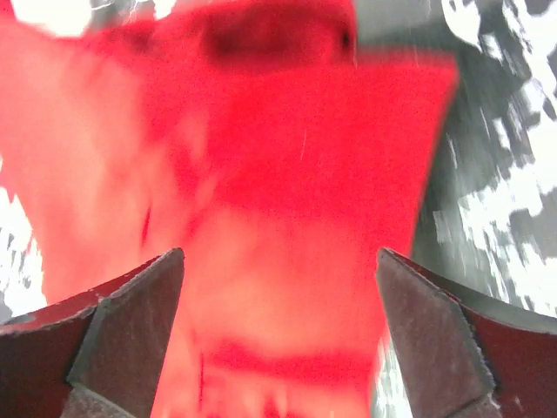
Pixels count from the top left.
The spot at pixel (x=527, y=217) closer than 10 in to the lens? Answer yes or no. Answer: yes
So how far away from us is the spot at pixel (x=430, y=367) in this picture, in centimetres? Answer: 9.7 cm
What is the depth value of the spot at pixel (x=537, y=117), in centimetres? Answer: 15.1 cm
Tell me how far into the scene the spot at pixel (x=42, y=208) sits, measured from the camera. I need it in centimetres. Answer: 23.1 cm
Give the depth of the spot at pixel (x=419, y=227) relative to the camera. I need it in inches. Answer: 7.0 in
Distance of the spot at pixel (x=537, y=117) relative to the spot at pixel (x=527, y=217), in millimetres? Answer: 47 mm
